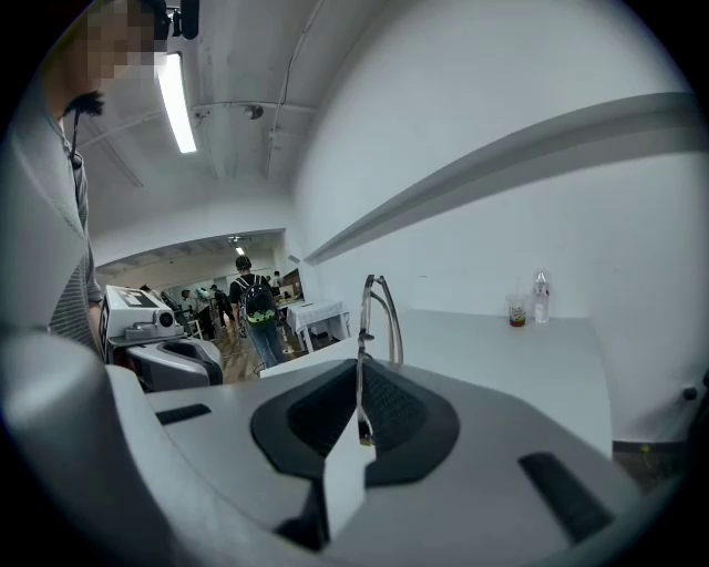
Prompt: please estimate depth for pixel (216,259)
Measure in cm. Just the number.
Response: 426.2

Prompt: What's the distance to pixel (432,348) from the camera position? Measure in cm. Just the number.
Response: 59.1

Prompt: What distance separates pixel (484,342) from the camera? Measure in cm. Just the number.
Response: 51.2

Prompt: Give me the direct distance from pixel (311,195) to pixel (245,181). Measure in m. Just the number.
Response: 1.678

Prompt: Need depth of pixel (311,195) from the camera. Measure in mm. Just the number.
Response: 1926

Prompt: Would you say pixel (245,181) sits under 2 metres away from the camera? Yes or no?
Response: No.

